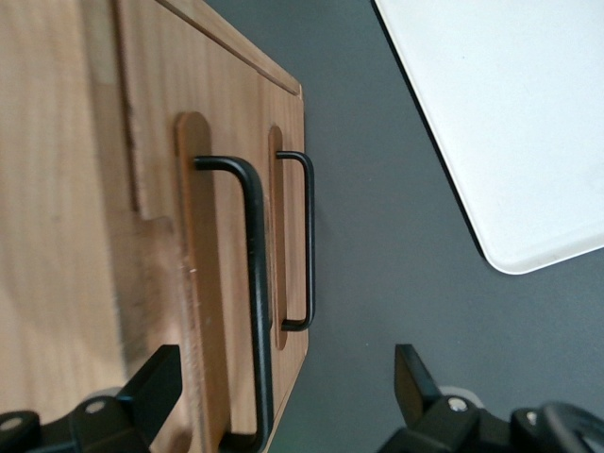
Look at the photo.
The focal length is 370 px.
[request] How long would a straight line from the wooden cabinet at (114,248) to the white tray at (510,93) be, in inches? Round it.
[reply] About 16 inches.
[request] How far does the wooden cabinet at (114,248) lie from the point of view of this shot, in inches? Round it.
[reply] About 5 inches.
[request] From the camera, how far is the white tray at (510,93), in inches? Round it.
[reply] About 15 inches.
